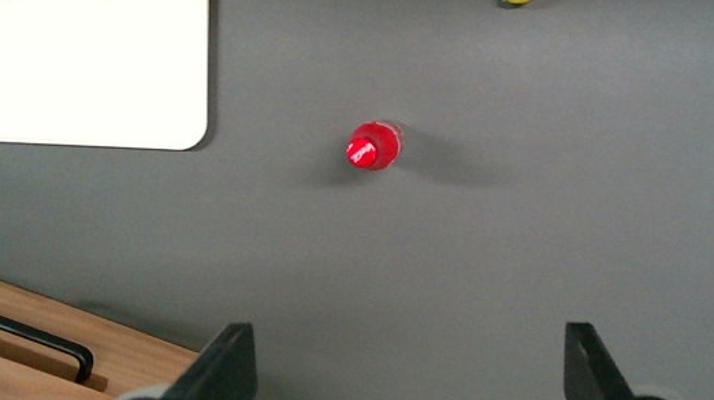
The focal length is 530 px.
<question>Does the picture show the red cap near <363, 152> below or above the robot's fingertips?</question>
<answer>above</answer>
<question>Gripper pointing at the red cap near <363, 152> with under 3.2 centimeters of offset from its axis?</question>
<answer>no</answer>
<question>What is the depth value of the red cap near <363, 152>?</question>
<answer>approx. 47.3 centimeters</answer>
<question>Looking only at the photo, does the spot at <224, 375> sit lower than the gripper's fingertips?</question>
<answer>yes</answer>
